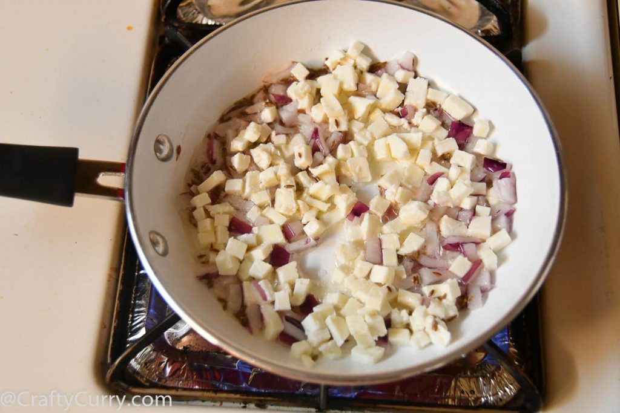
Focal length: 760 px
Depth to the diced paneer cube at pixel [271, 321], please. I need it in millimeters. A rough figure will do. The camera's distance to the diced paneer cube at pixel [271, 321] comes out to 426 millimetres.
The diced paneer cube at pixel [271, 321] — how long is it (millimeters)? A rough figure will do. The overall length of the diced paneer cube at pixel [271, 321] works out to 20 millimetres.
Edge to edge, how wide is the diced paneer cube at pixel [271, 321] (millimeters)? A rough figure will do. The width of the diced paneer cube at pixel [271, 321] is 11 millimetres.
